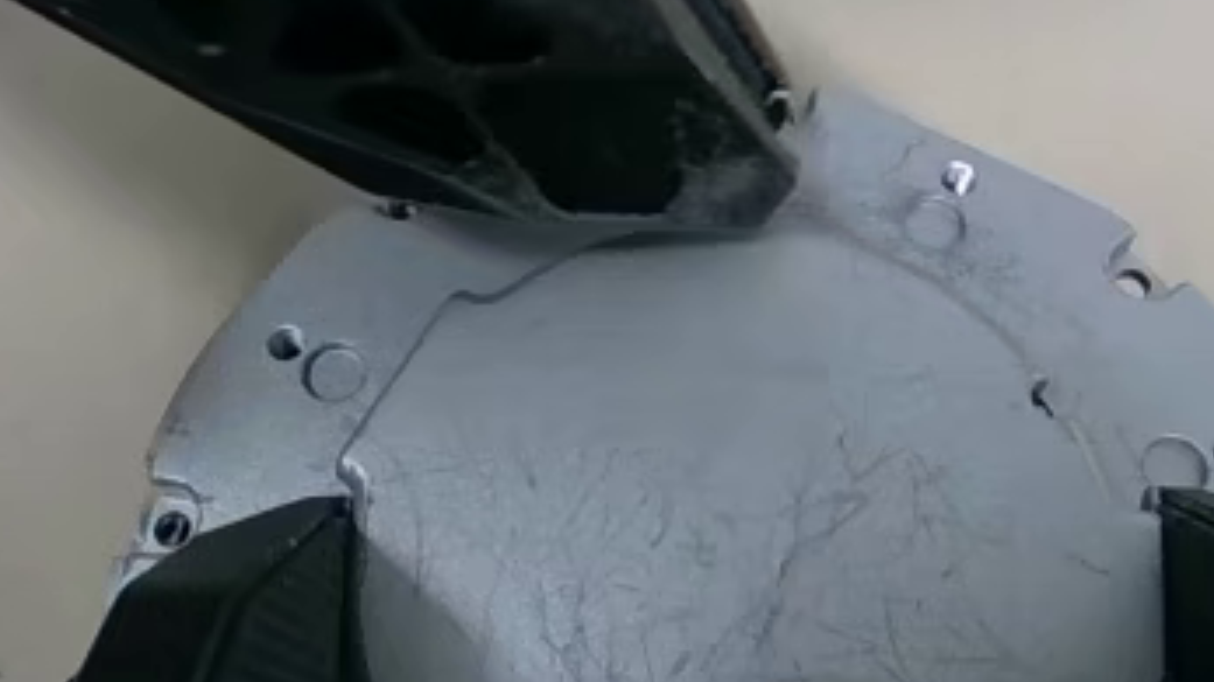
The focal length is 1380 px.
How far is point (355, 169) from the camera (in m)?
0.10
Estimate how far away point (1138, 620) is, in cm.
9.4
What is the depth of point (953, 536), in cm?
9.6
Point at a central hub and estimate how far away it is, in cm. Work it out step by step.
Pixel: (757, 603)
Endpoints: (369, 660), (1152, 550)
Span in the image = sqrt((1152 - 369)^2 + (660 - 550)^2) = 791 px
Real span ≈ 5.5 cm
Depth = focal length * real span / span in the image = 1380 * 5.5 / 791 = 9.6 cm
